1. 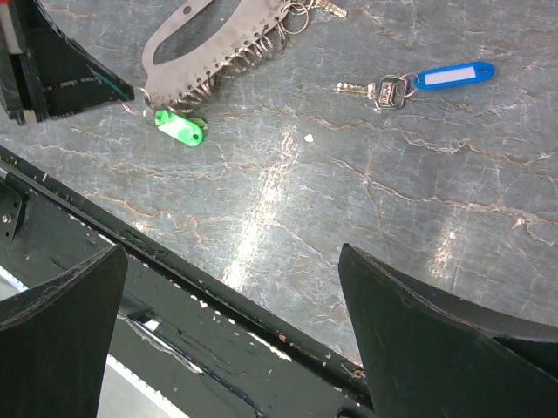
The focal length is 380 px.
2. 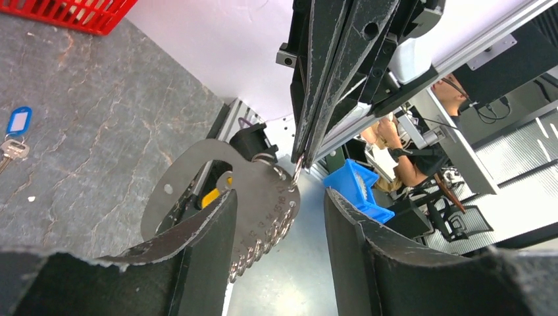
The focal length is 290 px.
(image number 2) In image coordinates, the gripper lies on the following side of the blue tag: right.
